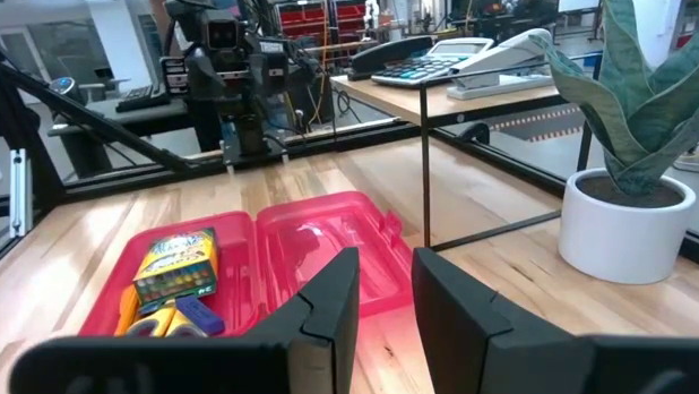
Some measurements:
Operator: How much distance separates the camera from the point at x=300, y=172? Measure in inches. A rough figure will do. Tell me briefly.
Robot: 27in, roughly.
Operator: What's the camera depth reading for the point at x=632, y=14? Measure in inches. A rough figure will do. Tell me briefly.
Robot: That's 11in.
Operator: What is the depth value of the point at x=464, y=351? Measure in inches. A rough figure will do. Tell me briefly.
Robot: Roughly 3in.
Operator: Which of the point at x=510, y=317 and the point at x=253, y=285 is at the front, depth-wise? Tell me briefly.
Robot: That would be the point at x=510, y=317.
